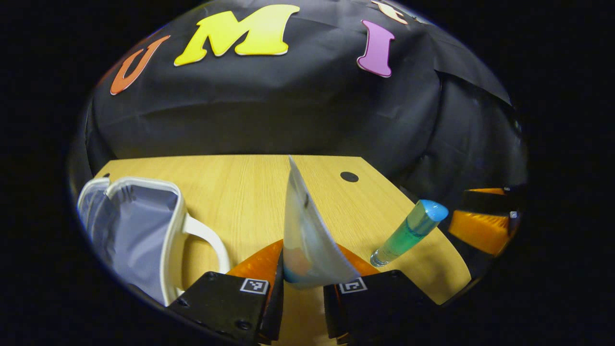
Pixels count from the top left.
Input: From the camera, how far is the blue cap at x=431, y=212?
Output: It's 10.9 centimeters away.
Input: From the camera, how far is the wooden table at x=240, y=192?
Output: It's 28.7 centimeters away.
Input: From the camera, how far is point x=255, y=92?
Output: It's 32.8 centimeters away.
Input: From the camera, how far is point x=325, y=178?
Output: It's 38.4 centimeters away.
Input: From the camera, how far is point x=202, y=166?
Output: It's 34.0 centimeters away.
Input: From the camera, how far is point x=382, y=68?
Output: It's 34.2 centimeters away.
